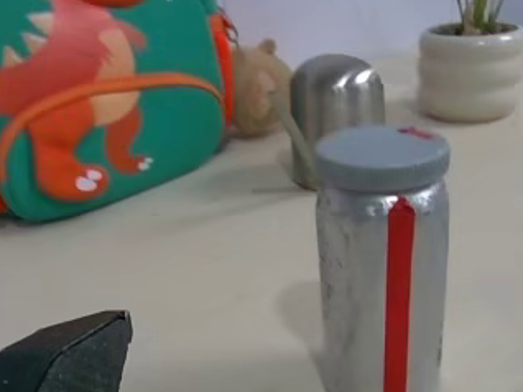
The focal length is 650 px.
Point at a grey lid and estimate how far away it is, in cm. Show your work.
Pixel: (372, 158)
Opposite edges: (318, 158), (449, 158)
Size in pixels = 449 - 318 = 131 px
True size ≈ 4.6 cm
Depth = focal length * true size / size in pixels = 650 * 4.6 / 131 = 22.8 cm
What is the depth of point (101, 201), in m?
0.518
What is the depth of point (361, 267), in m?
0.240
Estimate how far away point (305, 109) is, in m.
0.476
